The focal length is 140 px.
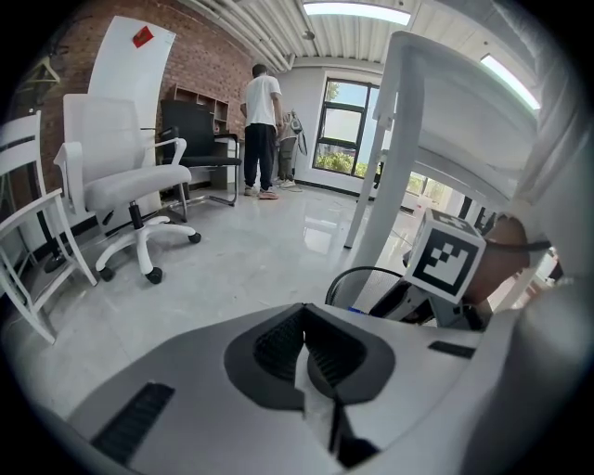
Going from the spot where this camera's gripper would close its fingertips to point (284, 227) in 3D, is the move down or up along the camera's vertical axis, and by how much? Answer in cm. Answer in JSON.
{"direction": "up", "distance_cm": 13.0}

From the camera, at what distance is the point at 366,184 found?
0.69 m

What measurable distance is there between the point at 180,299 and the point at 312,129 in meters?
3.34

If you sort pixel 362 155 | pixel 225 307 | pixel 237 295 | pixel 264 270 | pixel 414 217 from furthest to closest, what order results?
pixel 362 155, pixel 414 217, pixel 264 270, pixel 237 295, pixel 225 307

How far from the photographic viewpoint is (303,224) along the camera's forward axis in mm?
1085

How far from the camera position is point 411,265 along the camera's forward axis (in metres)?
0.12

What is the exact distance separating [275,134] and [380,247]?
1.71m

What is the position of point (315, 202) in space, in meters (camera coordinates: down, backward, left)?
(-0.454, -1.750, -0.178)

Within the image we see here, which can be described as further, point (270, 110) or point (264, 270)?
point (270, 110)

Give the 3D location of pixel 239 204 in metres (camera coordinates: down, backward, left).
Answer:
(-0.336, -1.310, 0.605)

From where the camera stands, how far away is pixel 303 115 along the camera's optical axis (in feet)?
7.90

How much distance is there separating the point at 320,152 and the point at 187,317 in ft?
11.44

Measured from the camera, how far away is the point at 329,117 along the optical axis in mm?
2503

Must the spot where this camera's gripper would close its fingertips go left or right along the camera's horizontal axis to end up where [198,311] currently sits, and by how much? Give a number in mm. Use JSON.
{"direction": "left", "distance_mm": 342}

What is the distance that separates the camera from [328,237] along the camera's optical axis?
954 millimetres

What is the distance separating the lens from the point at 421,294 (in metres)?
0.13

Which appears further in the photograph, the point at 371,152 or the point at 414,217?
the point at 414,217

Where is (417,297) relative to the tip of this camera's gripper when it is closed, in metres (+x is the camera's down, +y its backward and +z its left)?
(0.017, -0.023, -0.131)

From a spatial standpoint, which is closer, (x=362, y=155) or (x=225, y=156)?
(x=225, y=156)

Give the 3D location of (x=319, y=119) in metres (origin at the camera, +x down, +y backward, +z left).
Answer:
(-2.548, -2.464, -0.396)

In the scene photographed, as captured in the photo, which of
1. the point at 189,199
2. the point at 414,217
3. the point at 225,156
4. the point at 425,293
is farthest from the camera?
the point at 414,217

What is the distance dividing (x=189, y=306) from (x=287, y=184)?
8.269ft

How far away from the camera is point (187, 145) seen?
84.8 centimetres

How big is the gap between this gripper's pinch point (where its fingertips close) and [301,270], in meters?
0.53

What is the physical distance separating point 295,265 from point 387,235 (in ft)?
1.47

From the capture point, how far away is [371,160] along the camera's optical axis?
632 millimetres

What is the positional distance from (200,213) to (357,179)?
9.302ft
